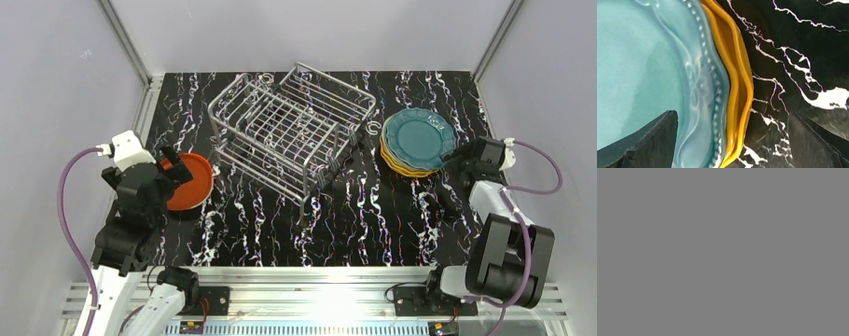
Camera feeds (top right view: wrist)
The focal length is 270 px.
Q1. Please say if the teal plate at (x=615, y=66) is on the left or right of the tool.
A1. left

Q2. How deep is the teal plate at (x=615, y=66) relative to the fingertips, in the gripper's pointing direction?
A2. 57 mm

